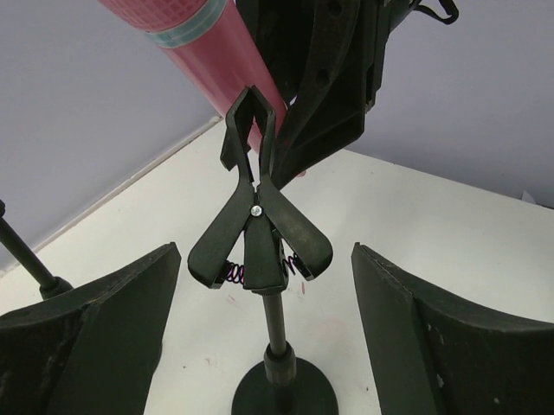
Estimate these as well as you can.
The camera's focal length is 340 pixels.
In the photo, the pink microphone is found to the left of the gripper.
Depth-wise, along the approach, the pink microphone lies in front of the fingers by 5 centimeters.
